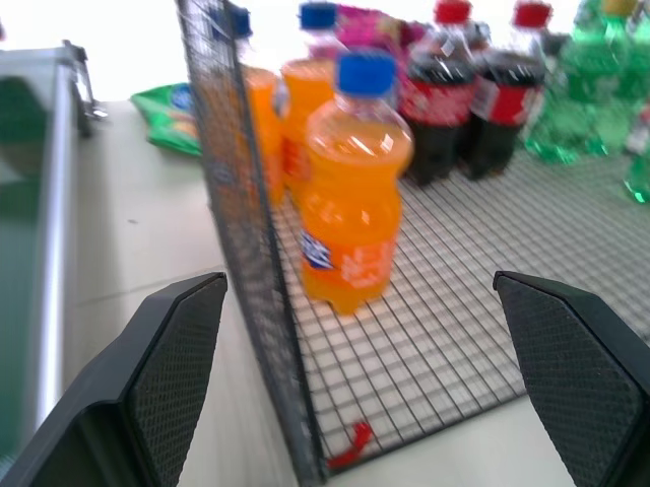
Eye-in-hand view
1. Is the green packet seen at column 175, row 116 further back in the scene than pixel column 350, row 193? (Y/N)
Y
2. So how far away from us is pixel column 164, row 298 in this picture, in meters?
Its depth is about 0.079 meters.
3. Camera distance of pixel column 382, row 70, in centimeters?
18.6 centimeters, roughly.
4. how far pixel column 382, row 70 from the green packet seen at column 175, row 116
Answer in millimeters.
Roughly 298 millimeters.
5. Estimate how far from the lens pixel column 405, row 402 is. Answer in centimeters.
The camera is 23.0 centimeters from pixel column 405, row 402.
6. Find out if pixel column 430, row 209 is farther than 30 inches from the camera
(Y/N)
N
